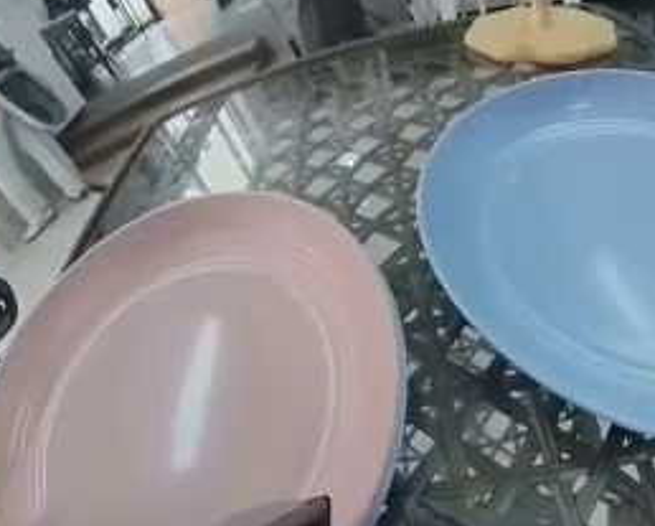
What's the camera depth reading for point x=196, y=336?
A. 8 cm B. 12 cm C. 26 cm D. 18 cm
=> D.
What's the camera depth reading for point x=458, y=212?
A. 12 cm B. 7 cm C. 19 cm
=> C.
What's the camera depth reading for point x=130, y=128?
A. 258 cm B. 783 cm C. 1363 cm D. 449 cm
=> A.
What's the camera depth reading for point x=648, y=153?
A. 19 cm B. 12 cm C. 31 cm D. 7 cm
=> A.
What's the camera depth reading for point x=156, y=240?
A. 11 cm B. 21 cm
=> B.
What's the camera depth reading for point x=564, y=207?
A. 40 cm B. 19 cm
=> B.
Camera distance of point x=178, y=412?
A. 6 cm B. 11 cm C. 16 cm D. 8 cm
=> C.
Estimate how far point x=564, y=207 lies from point x=156, y=240 in the physical scene.
A. 2 cm B. 11 cm C. 5 cm D. 23 cm
=> D.
